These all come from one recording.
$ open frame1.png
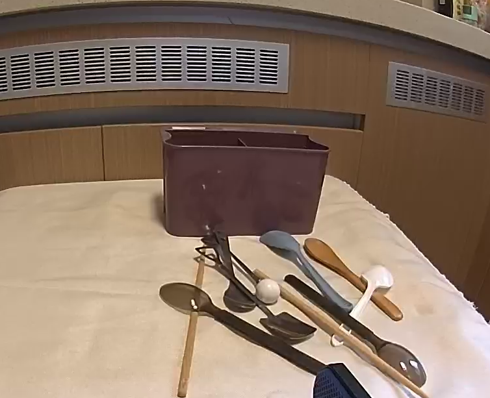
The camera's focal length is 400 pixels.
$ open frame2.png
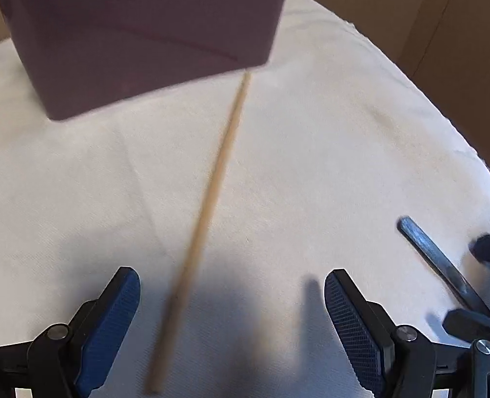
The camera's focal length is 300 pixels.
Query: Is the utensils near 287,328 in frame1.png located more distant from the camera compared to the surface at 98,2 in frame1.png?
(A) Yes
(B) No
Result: (B)
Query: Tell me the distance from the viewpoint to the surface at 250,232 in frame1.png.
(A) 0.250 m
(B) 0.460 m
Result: (B)
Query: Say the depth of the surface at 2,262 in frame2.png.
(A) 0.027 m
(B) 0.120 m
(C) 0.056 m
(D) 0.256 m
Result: (B)
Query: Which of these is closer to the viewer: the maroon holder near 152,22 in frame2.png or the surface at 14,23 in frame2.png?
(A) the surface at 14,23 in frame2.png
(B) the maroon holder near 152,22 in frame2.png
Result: (A)
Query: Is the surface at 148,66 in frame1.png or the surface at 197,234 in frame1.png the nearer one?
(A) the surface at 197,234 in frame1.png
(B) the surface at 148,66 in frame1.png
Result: (A)
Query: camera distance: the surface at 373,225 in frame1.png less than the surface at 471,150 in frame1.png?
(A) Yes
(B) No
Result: (A)
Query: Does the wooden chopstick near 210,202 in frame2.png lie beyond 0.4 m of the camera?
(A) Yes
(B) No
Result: (B)
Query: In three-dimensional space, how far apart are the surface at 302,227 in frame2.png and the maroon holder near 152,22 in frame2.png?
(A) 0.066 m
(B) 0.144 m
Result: (B)
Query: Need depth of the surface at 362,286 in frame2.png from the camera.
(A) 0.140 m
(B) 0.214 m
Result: (A)
